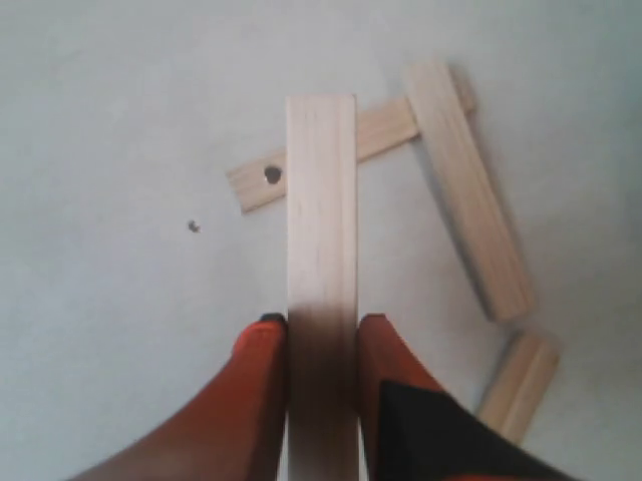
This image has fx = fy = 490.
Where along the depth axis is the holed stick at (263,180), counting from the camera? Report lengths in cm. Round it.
20 centimeters.
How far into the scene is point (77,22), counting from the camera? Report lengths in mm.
211 millimeters.
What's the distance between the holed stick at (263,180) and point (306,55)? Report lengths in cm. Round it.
6 centimeters.
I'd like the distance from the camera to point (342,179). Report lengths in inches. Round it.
4 inches.
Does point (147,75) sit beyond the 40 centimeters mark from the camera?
No.
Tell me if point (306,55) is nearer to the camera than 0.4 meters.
Yes.
